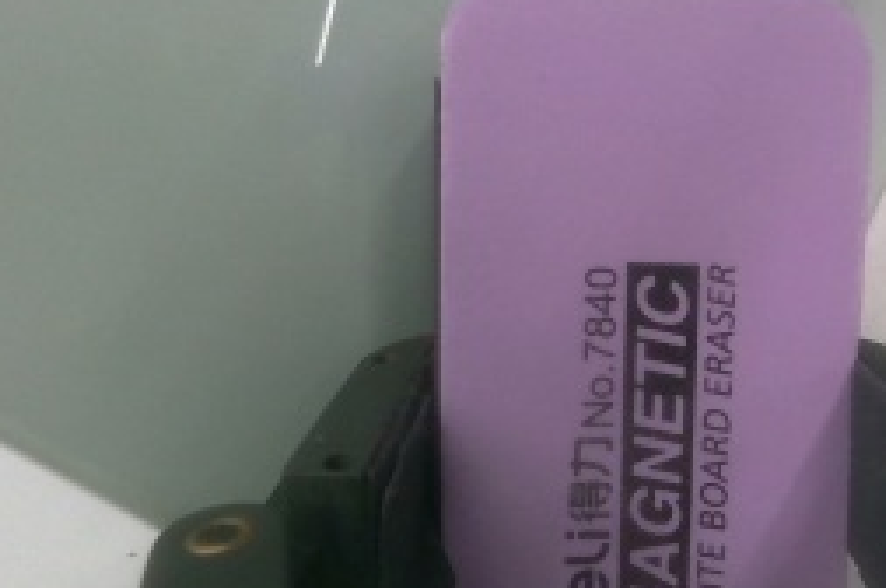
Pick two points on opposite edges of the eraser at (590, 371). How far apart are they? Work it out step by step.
True size ≈ 4.3 cm
Opposite edges: (439, 370), (848, 374)
Size in the image = sqrt((848 - 439)^2 + (374 - 370)^2) = 409 px
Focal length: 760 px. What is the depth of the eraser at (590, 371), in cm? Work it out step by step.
Depth = focal length * true size / size in the image = 760 * 4.3 / 409 = 8.0 cm
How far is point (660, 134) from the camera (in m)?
0.079
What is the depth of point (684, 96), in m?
0.079
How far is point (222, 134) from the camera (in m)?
0.094
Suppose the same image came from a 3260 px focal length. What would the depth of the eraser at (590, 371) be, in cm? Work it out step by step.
Depth = focal length * true size / size in the image = 3260 * 4.3 / 409 = 34.3 cm
